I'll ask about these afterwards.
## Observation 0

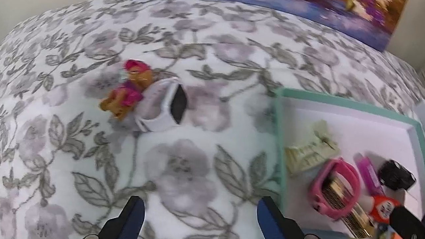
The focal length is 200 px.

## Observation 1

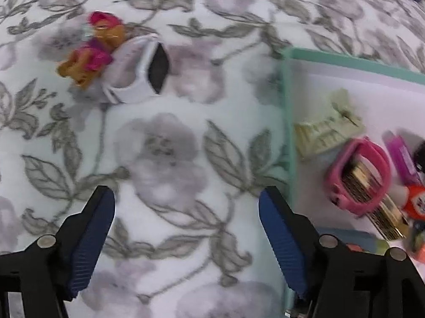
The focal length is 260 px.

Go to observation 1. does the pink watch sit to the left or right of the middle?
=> Right.
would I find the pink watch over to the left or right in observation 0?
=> Right.
